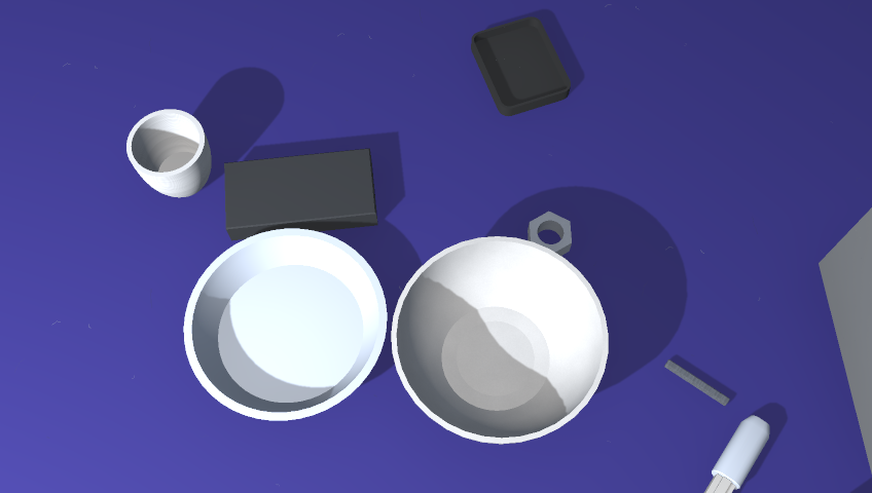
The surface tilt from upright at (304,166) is 90 degrees.
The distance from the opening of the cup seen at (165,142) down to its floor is 1.5 in.
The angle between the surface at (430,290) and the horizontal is 65 degrees.
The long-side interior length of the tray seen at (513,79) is 2.5 in.
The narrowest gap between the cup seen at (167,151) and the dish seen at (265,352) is 2.0 in.
